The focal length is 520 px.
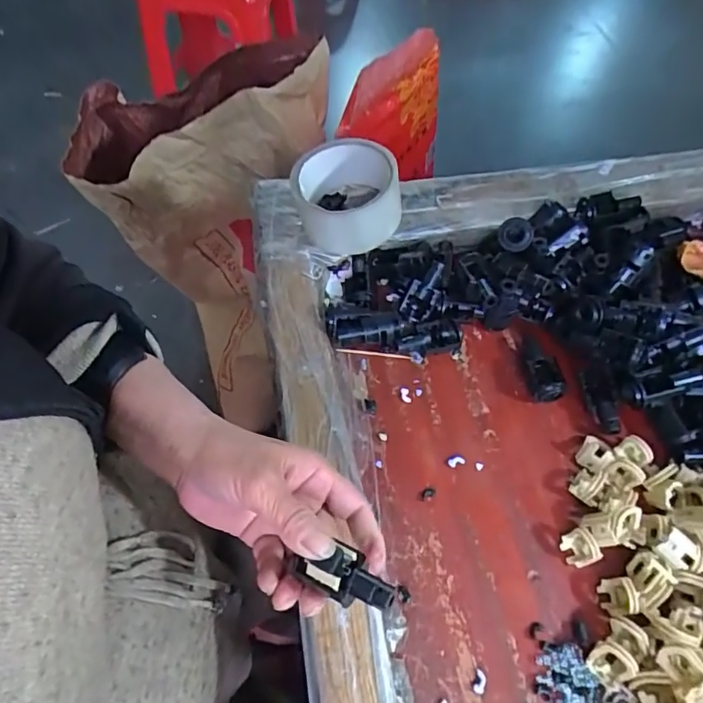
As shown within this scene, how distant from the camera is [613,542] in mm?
341

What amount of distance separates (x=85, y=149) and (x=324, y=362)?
0.577 m

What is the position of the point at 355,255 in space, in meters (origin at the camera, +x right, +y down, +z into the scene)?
(0.004, -0.083, 0.450)

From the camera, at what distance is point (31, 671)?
17.0 cm

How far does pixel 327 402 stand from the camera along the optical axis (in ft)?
1.254

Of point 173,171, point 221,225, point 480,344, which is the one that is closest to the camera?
point 480,344

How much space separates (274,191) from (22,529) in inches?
14.60

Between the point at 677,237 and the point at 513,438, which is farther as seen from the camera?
the point at 677,237

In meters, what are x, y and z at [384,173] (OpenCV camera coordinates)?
(0.029, -0.156, 0.458)

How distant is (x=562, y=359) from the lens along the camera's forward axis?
1.375 feet

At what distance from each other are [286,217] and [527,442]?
282 mm

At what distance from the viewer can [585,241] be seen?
1.451 feet

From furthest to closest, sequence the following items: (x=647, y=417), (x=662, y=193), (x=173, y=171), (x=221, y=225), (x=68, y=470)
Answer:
(x=221, y=225), (x=173, y=171), (x=662, y=193), (x=647, y=417), (x=68, y=470)

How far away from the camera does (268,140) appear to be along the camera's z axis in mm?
696

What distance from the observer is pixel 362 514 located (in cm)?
29.8

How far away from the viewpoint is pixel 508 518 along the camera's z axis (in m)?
0.363

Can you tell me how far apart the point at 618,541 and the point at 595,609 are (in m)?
0.046

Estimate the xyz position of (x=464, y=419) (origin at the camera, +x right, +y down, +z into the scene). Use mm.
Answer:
(87, 52, 401)

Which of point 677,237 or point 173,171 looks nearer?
point 677,237

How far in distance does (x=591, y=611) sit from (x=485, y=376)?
0.177 meters

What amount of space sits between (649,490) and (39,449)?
379 millimetres

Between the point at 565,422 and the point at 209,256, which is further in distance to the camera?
the point at 209,256

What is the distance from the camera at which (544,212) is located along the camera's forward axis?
17.77 inches
